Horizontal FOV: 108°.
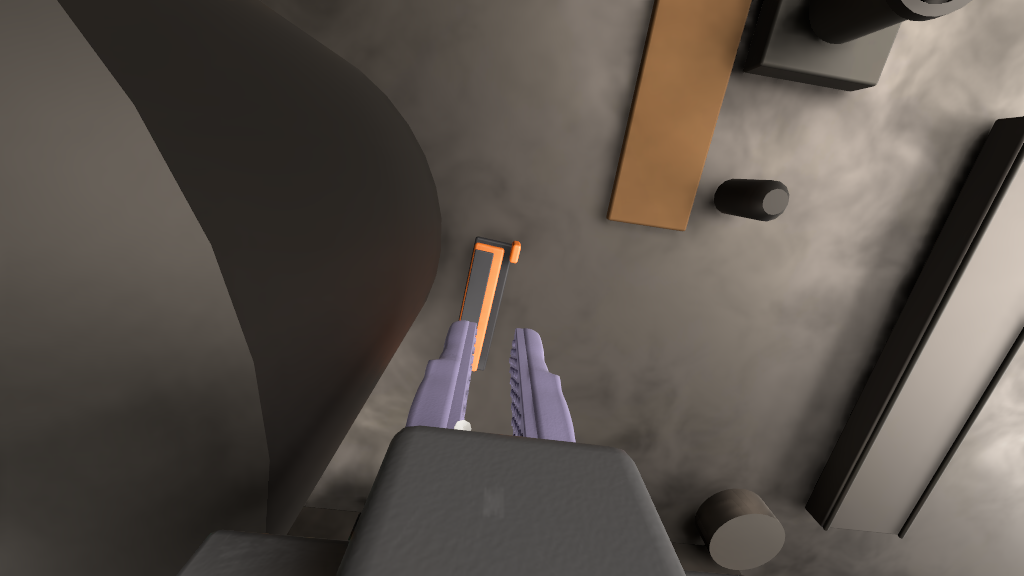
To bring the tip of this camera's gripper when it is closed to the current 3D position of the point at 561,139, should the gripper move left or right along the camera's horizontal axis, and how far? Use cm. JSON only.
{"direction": "right", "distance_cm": 4.3}

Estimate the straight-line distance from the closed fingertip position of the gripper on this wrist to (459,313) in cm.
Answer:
14.1

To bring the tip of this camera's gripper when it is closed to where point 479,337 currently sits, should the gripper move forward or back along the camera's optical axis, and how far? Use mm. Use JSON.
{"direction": "forward", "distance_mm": 127}

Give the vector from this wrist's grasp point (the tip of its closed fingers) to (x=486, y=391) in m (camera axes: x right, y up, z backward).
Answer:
(-0.014, -0.066, -0.159)

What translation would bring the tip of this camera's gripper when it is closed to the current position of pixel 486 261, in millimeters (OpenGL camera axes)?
(-11, 43, -107)

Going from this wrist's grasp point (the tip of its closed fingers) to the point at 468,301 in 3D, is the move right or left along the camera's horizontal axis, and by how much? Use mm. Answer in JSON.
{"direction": "left", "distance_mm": 25}

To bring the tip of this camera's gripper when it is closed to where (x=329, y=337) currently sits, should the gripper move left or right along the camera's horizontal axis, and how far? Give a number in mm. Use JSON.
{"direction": "left", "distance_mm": 42}

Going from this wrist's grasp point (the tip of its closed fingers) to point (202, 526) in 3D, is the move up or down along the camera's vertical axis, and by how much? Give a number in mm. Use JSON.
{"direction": "down", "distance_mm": 22}

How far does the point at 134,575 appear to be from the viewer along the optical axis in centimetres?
6.7

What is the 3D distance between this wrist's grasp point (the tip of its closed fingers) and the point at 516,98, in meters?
0.179

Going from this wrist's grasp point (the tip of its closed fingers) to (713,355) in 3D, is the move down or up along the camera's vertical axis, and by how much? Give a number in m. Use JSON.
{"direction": "down", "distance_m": 0.034}

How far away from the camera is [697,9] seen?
236 mm

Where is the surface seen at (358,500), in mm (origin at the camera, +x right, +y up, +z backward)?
(-148, -204, -360)

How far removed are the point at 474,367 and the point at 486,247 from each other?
99 millimetres

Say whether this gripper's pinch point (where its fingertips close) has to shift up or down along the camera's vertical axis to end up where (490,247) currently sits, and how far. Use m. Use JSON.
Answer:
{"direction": "up", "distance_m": 0.054}

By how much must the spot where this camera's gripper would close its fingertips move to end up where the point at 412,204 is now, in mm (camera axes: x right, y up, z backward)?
(-45, 69, -34)

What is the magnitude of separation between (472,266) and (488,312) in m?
0.039

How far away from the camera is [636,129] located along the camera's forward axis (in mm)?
257

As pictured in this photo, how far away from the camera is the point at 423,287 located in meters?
0.240

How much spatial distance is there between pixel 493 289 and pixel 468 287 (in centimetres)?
1.9
